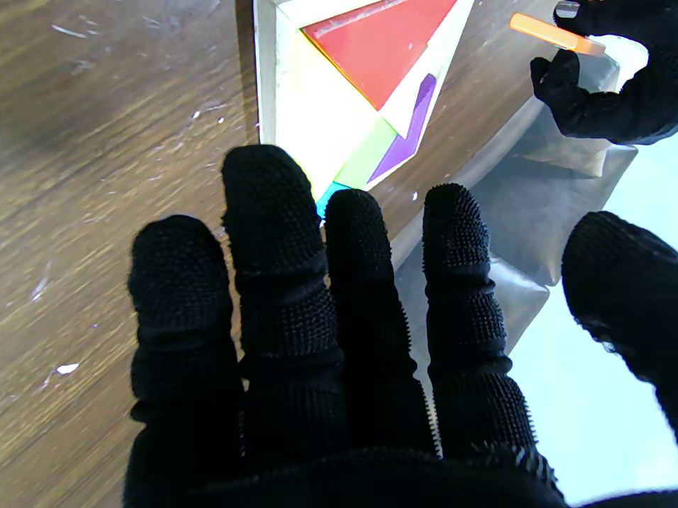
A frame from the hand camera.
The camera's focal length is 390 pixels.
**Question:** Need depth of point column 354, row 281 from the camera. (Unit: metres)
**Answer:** approx. 0.106 meters

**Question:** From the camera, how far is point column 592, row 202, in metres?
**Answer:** approx. 0.675 meters

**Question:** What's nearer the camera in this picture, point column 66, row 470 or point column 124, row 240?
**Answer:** point column 124, row 240

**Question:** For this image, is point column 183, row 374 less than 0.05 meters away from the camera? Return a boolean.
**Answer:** false

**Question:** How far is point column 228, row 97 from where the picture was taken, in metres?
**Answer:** approx. 0.156 meters

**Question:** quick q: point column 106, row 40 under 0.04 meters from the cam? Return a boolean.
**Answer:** false

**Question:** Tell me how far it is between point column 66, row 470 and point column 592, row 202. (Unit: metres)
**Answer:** approx. 0.795 meters

